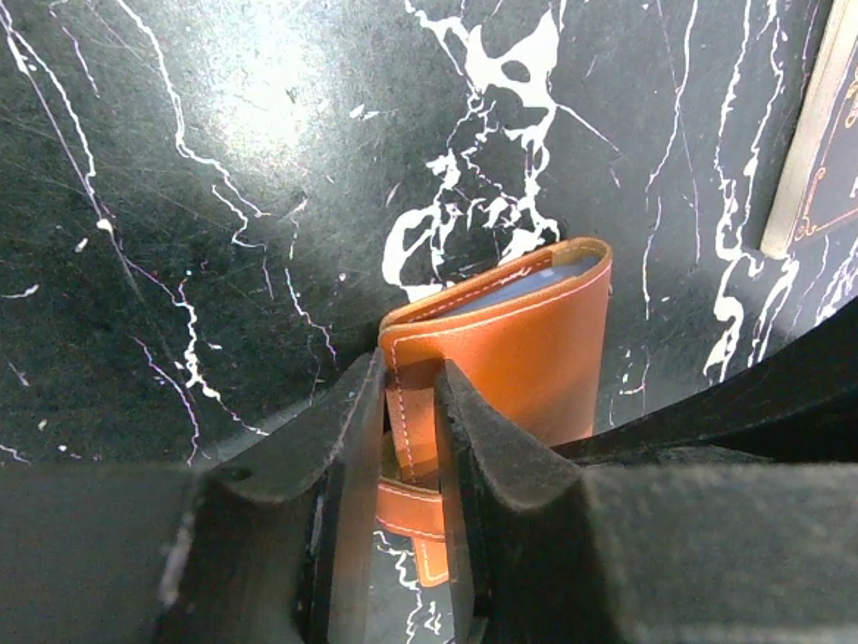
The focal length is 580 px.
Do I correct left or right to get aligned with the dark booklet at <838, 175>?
right
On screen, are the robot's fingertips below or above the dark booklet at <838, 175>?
below
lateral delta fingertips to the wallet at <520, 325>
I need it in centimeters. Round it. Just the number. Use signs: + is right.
3
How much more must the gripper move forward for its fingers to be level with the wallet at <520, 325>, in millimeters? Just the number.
10
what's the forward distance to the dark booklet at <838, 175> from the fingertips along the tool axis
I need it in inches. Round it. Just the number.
4
